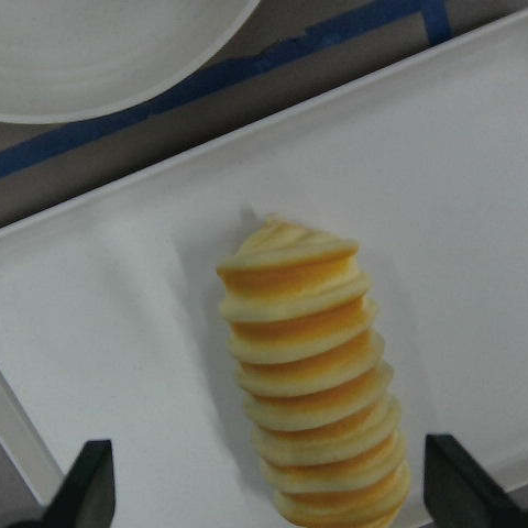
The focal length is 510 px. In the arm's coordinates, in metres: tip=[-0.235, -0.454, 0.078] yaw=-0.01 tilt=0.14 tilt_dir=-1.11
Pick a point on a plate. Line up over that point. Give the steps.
Plate: pixel (77, 325)
Spot straight below the gripper: (248, 375)
Offset right in the picture ≈ -0.075 m
Offset up in the picture ≈ 0.014 m
Picture right, in the arm's axes = (cos(yaw), sin(yaw)) = (cos(-0.01), sin(-0.01)) = (1.000, -0.010)
Picture up, in the arm's axes = (-sin(yaw), cos(yaw)) = (0.010, 1.000)
Move = offset right × picture right + offset up × picture up = -0.075 × (1.000, -0.010) + 0.014 × (0.010, 1.000) = (-0.075, 0.015) m
Goal = tip + move = (-0.235, -0.454) + (-0.075, 0.015) = (-0.310, -0.439) m
Distance to move = √((-0.075)² + 0.015²) = 0.076 m
Already lined up (within 0.02 m)? 0.076 ≥ 0.02, so no
